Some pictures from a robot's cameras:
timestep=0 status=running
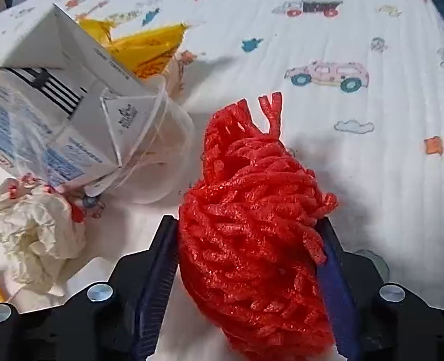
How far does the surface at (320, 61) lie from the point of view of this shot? 21.1 centimeters.
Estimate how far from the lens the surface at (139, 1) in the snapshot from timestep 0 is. 34.2 centimeters.
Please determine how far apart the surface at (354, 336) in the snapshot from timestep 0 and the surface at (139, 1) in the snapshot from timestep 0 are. 37.7 centimeters.
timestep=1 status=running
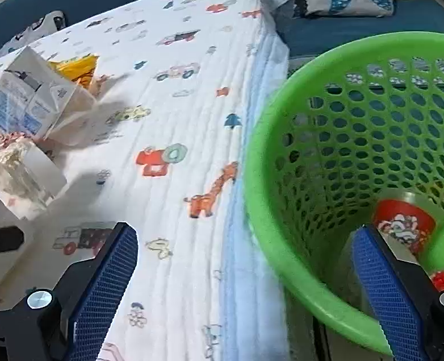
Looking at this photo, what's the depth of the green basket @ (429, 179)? 36.5 centimeters.
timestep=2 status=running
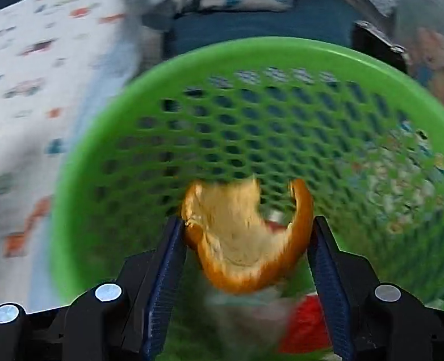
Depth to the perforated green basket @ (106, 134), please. 23.3 centimeters.
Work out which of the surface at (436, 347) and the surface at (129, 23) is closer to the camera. The surface at (436, 347).
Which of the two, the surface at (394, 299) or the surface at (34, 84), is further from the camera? The surface at (34, 84).
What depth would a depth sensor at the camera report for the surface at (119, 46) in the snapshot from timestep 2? 33.2 centimeters.
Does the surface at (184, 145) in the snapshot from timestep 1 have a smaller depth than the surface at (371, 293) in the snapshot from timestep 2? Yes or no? No.
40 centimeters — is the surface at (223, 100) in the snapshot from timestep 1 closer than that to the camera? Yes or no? Yes.
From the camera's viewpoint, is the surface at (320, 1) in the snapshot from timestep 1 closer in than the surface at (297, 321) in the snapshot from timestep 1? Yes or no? No.
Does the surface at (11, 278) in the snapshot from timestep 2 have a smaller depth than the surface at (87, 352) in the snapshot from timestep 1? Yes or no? No.
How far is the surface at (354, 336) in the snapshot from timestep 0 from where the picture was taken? 7.0 centimeters.
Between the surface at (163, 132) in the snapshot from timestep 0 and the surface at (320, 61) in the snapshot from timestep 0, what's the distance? 12.1 centimeters.
